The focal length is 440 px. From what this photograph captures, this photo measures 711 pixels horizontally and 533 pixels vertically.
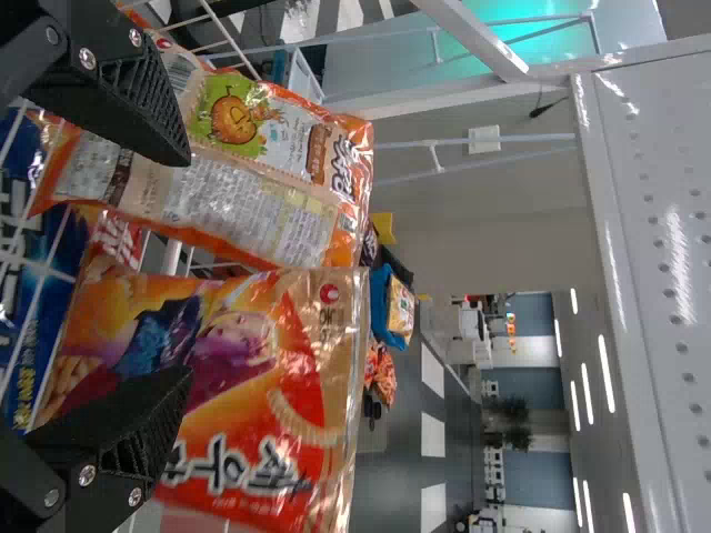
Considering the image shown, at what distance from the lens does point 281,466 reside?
9.37 inches

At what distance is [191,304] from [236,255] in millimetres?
55

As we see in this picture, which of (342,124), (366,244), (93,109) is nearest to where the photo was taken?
(93,109)

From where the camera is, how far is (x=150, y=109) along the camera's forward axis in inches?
5.27

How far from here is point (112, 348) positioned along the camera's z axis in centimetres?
26.0

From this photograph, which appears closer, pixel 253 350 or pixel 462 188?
pixel 253 350

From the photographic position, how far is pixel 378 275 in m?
1.486

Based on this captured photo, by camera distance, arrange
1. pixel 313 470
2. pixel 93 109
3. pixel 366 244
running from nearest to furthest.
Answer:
pixel 93 109, pixel 313 470, pixel 366 244

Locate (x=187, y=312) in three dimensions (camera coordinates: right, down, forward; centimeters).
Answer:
(-10.6, 3.0, 26.7)

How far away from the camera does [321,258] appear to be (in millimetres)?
320

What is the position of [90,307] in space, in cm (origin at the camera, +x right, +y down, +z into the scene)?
(-17.2, 2.8, 27.7)

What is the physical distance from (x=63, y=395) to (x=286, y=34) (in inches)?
116.56

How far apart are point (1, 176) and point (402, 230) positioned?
146.7 centimetres

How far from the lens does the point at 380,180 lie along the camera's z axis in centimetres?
173.3

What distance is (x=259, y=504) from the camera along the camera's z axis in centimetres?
23.3

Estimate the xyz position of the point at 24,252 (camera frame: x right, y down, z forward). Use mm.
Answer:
(-224, -8, 290)

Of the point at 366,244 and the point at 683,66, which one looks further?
the point at 366,244

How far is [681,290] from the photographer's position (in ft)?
0.799

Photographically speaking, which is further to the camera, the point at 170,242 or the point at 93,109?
the point at 170,242

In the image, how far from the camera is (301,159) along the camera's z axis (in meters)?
0.322

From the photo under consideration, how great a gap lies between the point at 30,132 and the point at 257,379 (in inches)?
9.25

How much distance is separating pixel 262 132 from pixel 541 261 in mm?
1749

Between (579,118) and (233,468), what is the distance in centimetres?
31.9
